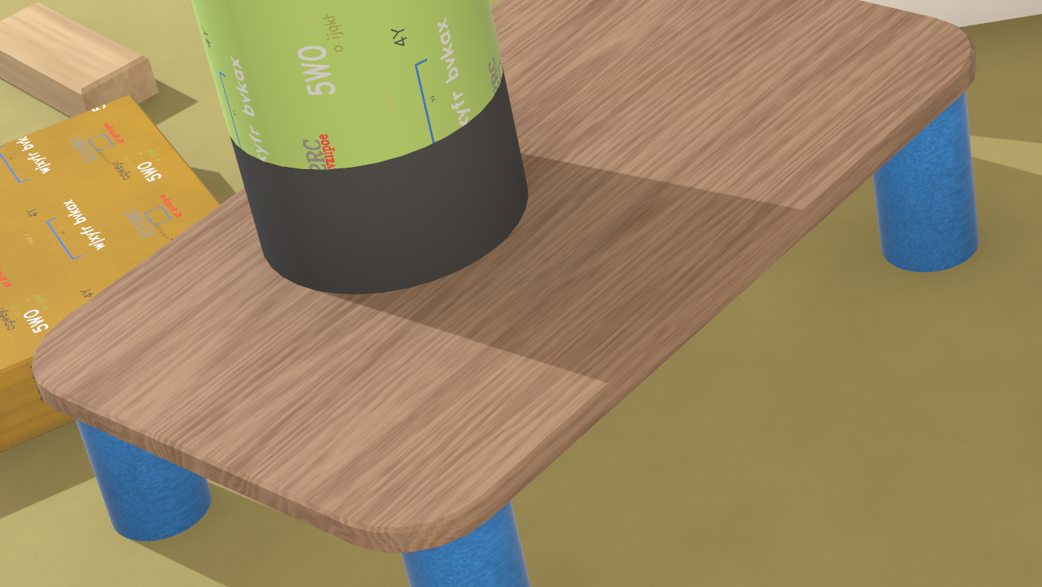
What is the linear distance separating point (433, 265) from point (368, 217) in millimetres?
24

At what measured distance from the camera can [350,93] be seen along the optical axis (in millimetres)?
650

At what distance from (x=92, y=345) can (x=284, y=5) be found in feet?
0.38

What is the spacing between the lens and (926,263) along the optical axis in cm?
75.5

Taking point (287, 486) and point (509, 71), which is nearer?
point (287, 486)

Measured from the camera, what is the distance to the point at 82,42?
3.064 ft

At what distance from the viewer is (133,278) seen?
713 millimetres

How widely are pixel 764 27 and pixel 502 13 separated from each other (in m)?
0.09

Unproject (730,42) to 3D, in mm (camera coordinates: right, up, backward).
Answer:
(62, 74, -761)

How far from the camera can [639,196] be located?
2.301 ft

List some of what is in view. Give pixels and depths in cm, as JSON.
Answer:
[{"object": "block", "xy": [70, 62], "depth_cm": 92.3}]

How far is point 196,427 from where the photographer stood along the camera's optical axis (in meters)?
0.65

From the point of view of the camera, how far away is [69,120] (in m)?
0.87

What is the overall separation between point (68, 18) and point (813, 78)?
33.3 cm

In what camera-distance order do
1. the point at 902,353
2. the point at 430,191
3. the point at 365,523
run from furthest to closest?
the point at 902,353 > the point at 430,191 > the point at 365,523

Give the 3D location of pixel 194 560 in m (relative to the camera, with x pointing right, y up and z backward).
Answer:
(-0.090, -0.073, -0.708)

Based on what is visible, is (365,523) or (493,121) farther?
(493,121)

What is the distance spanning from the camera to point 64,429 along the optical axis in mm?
769
